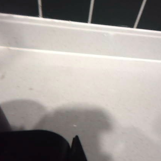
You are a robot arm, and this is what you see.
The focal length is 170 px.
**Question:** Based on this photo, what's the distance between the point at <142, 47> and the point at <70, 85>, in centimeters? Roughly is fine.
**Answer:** Around 14 cm, point to point.

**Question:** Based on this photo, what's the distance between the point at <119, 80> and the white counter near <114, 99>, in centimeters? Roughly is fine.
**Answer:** Around 4 cm, point to point.

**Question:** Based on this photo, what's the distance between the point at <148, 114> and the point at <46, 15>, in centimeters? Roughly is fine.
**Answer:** Around 21 cm, point to point.

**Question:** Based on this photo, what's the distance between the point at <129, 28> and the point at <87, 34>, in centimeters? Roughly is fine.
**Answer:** Around 7 cm, point to point.

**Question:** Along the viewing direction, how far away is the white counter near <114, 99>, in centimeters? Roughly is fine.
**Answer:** It's about 26 cm away.

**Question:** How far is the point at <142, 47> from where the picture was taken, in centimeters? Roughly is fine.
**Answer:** Approximately 30 cm.

